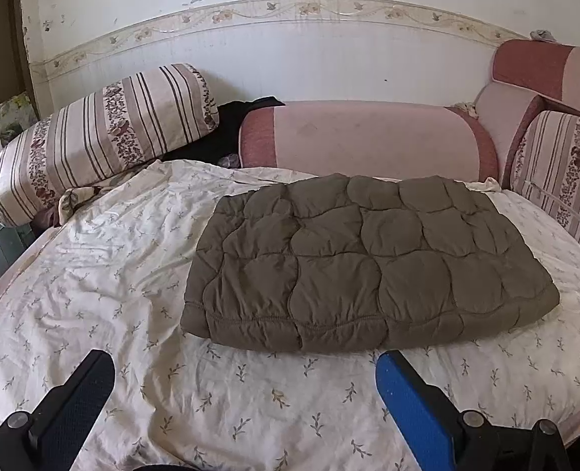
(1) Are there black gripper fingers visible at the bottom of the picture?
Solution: Yes, black gripper fingers are visible at the bottom left and bottom right.
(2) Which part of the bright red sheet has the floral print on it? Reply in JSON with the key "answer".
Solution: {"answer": "The sheet isn't bright red; it is whitish, with a small floral print scattered across it."}
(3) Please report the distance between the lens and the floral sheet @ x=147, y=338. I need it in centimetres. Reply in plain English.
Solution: The photo places the floral sheet @ x=147, y=338 at a depth of 33.9 cm.
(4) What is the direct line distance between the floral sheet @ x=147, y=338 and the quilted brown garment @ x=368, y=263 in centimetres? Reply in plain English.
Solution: Measured in 3D, the distance from the floral sheet @ x=147, y=338 to the quilted brown garment @ x=368, y=263 is 28.7 cm.
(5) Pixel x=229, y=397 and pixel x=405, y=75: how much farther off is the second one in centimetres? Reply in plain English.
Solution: The additional distance from the camera to pixel x=405, y=75, beyond pixel x=229, y=397, is 69.1 cm.
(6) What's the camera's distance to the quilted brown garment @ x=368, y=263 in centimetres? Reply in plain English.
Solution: The distance between the lens and the quilted brown garment @ x=368, y=263 is 36.4 cm.
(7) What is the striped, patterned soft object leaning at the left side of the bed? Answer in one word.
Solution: Pillow
